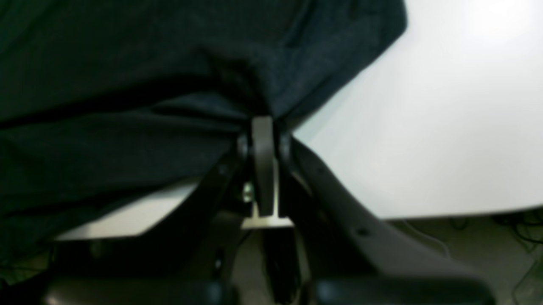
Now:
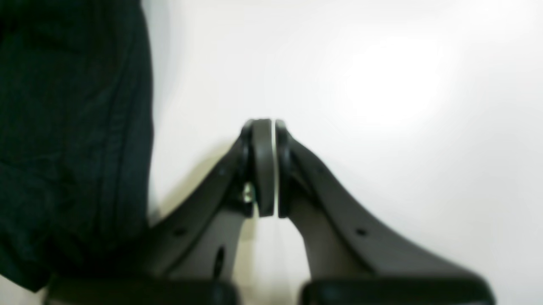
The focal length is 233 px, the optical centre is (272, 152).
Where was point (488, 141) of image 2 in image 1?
out of view
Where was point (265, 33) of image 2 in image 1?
out of view
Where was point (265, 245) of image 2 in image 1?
[407, 72]
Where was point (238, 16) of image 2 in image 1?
out of view
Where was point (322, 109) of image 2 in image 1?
out of view
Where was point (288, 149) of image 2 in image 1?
on the gripper
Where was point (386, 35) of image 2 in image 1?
out of view
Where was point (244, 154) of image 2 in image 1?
on the gripper
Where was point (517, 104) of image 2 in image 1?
out of view
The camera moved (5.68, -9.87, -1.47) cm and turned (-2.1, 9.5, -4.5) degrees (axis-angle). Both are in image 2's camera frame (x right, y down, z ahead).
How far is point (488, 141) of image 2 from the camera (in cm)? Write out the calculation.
Match in image 1: out of view, so can't triangulate
Depth: about 13.7 cm
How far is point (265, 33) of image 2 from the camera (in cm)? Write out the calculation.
Match in image 1: out of view, so can't triangulate
Depth: about 13.8 cm
